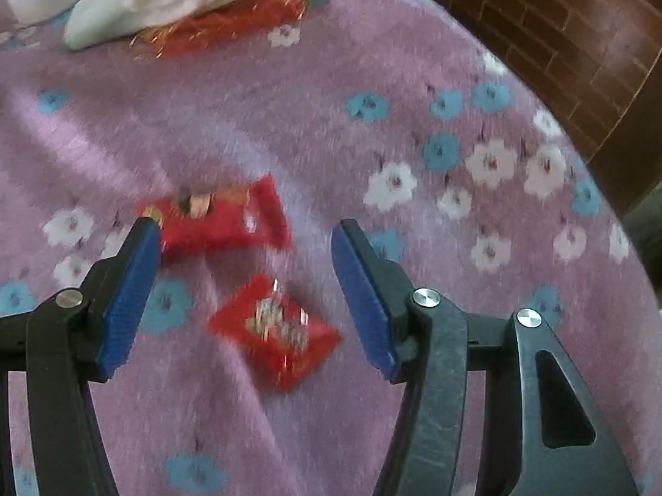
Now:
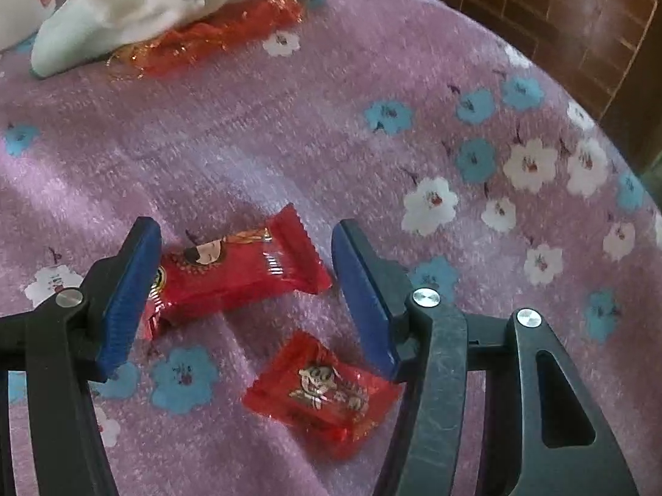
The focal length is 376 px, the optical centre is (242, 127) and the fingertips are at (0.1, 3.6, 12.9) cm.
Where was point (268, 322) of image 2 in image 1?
[239, 267]
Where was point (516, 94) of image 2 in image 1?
[486, 97]
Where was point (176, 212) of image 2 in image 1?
[175, 168]
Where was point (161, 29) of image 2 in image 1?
[180, 16]
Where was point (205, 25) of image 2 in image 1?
[217, 15]
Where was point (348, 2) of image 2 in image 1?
[347, 3]
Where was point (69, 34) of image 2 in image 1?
[99, 15]
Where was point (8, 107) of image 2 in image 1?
[42, 74]
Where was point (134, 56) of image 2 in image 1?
[155, 37]
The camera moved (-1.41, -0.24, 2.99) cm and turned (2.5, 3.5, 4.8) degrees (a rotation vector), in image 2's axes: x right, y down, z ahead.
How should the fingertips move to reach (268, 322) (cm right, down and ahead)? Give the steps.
Same point in image 1: (239, 267)
Lens distortion: large, but it has little effect on this depth
Corrected for the turn = (239, 267) rotated by (-2.5, -3.5, -4.8) degrees = (228, 287)
Parallax in x = 228 − 268 = -40 px
Pixels from centre = 228 − 242 = -14 px
Depth = (focal length × move right − pixels from centre × move ahead) ÷ parallax = (376 × (-1.41) − (-14) × 2.99) ÷ (-40) = (-530.16 − (-41.86)) ÷ (-40) = -488.3 ÷ (-40) = 12.2 cm
Right of the camera ≈ 0.9 cm
Down from the camera ≈ 7.0 cm
Offset = (right, down, depth) − fingertips = (0.9, 7.0, 12.2) − (0.1, 3.6, 12.9) = (0.8, 3.4, -0.7) cm
Between the fingers? no
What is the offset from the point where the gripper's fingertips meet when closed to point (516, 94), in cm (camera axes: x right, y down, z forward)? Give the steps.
Same point in image 1: (486, 97)
Lens distortion: too large to triangulate
Depth by eye ≈ 14.1 cm
Right of the camera ≈ 12.8 cm
Down from the camera ≈ -1.6 cm
Offset = (right, down, depth) − fingertips = (12.8, -1.6, 14.1) − (0.1, 3.6, 12.9) = (12.7, -5.2, 1.2) cm
Between the fingers? no
